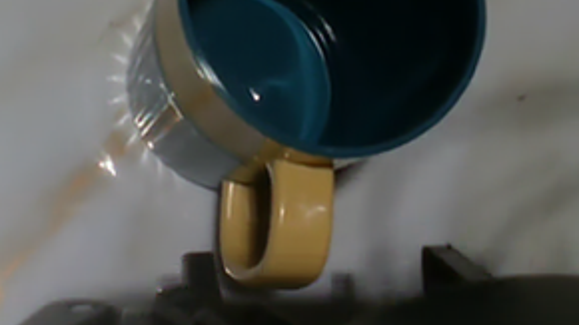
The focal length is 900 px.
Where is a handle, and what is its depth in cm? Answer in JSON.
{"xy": [278, 220], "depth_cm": 23.1}
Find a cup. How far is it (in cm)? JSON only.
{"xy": [308, 46], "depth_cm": 33.4}
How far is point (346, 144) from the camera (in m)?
0.30
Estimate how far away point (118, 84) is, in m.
0.32
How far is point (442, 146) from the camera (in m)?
0.34
